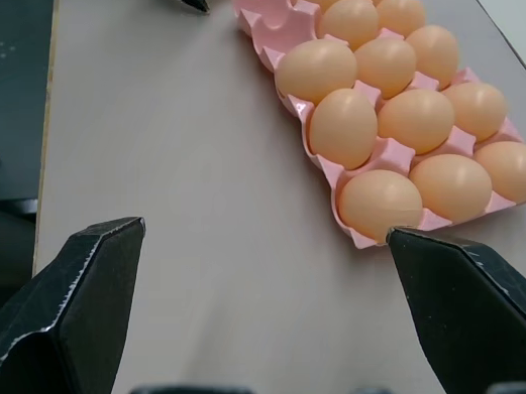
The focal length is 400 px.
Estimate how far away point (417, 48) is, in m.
0.262
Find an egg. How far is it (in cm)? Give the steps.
Location: (379, 201)
Edges: (342, 221), (415, 187)
Apparent size = √((415 - 342)² + (221 - 187)²) = 81 px
Physical size ≈ 4.1 cm
Distance from the camera = focal length · physical size / apparent size = 400 · 4.1 / 81 = 20.2 cm
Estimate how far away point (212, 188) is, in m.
0.238
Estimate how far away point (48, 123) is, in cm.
25.4
